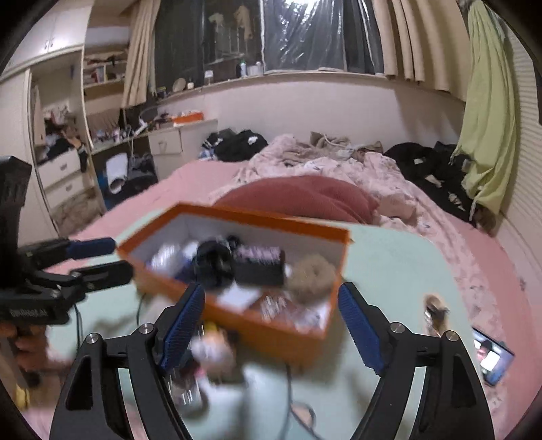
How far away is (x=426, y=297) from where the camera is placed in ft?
0.63

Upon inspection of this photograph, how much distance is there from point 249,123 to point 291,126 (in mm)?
320

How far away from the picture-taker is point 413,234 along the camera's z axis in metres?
0.30

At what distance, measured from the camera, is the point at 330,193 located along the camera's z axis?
40.9cm

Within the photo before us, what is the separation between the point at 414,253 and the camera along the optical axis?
0.848 ft

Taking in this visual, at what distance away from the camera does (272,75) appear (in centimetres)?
114.3

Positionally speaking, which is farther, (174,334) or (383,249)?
(383,249)

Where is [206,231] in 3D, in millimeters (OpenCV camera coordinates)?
(-96, 2, 299)

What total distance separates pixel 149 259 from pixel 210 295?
0.11 meters

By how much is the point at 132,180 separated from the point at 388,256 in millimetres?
1808

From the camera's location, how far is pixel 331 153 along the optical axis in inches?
41.92

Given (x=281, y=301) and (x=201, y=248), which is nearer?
(x=281, y=301)

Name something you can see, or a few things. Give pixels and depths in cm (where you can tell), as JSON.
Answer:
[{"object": "phone", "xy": [491, 358]}, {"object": "dark patterned block", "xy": [259, 265], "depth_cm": 21.6}, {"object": "red pillow", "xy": [298, 198], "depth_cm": 38.0}, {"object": "tan fluffy pom-pom", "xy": [311, 274], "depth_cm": 20.5}, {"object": "brown packet", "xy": [288, 309], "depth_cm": 18.8}, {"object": "black cable", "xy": [289, 382]}]

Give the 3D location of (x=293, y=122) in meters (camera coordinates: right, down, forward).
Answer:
(0.146, -0.717, 1.260)

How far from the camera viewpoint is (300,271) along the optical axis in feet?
0.69

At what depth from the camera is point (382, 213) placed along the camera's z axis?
1.842 feet

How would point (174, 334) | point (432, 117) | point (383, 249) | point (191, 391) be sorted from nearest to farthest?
point (174, 334), point (191, 391), point (383, 249), point (432, 117)

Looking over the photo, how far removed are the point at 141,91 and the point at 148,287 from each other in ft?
6.68
